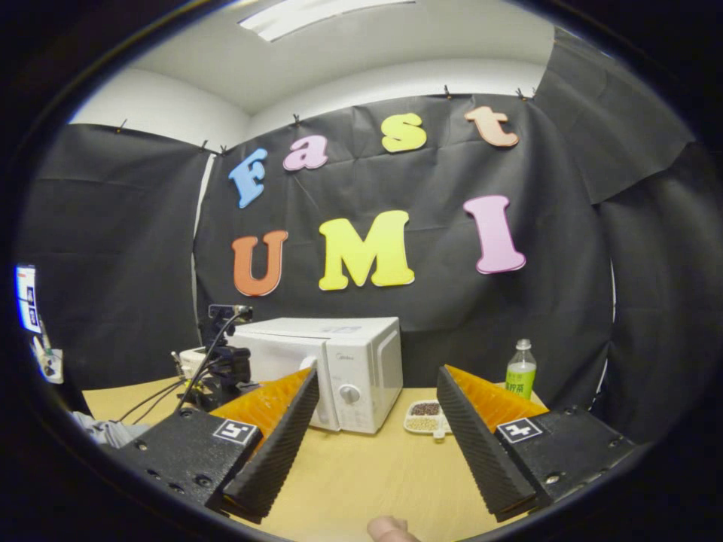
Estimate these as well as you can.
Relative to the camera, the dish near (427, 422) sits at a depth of 0.399 meters.
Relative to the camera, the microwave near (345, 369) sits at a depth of 0.383 meters.
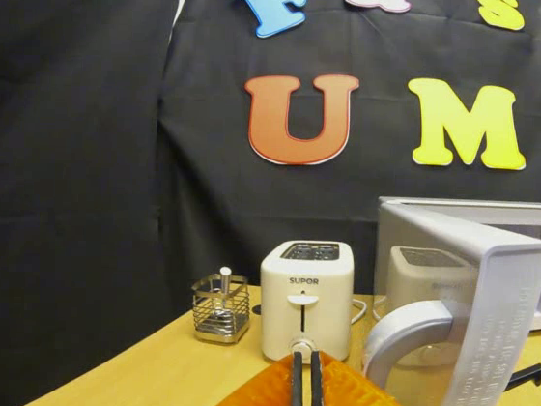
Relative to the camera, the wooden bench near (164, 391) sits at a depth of 0.282 meters.
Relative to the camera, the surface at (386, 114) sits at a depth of 0.756 meters.
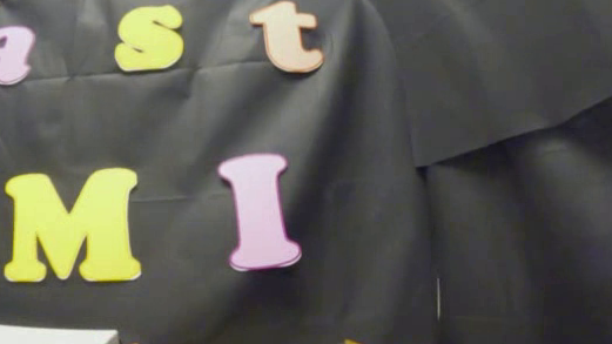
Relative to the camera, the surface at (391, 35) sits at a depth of 1.059 meters.
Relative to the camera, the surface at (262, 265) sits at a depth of 0.795 meters.
